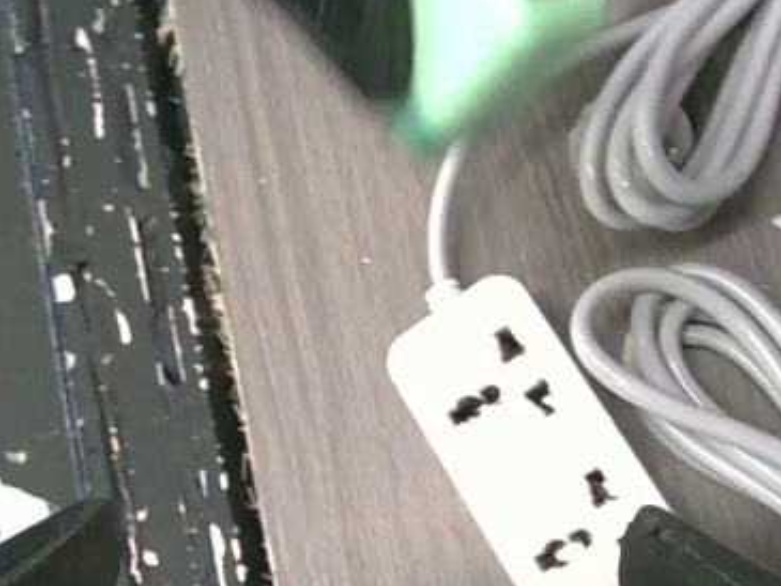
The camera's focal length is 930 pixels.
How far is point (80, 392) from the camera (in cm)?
35.7
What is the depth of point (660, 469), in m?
0.282
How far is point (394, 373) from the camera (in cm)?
28.3
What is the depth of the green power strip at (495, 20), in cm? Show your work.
True span: about 3.4 cm
Opposite edges: (414, 20), (602, 20)
Apparent span = 602 - 414 = 188 px
Depth = focal length * true span / apparent span = 930 * 3.4 / 188 = 16.8 cm
